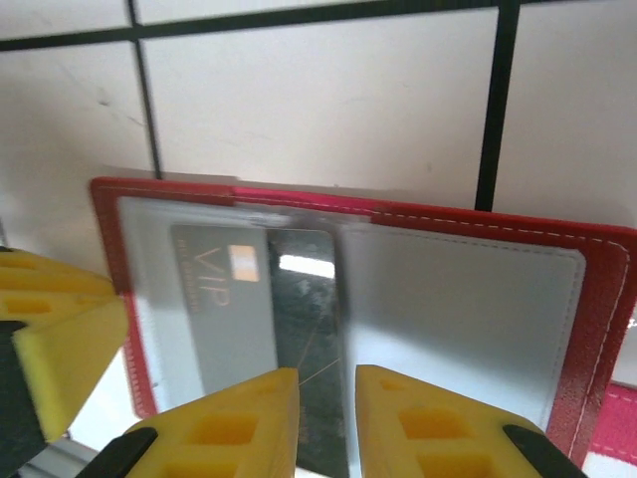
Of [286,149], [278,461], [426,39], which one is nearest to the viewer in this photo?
[278,461]

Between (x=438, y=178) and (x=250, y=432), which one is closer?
(x=250, y=432)

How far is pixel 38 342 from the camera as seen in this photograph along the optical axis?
0.309 ft

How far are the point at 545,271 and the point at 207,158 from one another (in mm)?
96

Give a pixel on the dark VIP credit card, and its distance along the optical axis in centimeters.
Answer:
[290,300], 11.5 centimeters

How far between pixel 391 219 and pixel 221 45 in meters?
0.07

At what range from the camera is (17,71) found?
0.14 metres

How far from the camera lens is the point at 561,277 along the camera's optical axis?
3.47 inches

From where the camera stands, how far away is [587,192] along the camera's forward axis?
0.08 meters

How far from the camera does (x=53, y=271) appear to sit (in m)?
0.13

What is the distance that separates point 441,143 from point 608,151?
0.109ft

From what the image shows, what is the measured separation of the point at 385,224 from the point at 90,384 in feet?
0.32

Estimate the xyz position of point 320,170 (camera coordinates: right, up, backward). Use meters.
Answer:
(0.001, 0.020, -0.106)

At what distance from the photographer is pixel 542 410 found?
10.1 cm

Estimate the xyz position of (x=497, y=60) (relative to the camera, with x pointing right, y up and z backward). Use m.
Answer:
(0.038, 0.039, -0.082)

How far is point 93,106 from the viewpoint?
13.0cm

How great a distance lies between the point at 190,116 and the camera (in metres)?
0.12

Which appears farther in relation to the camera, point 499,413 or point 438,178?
point 438,178
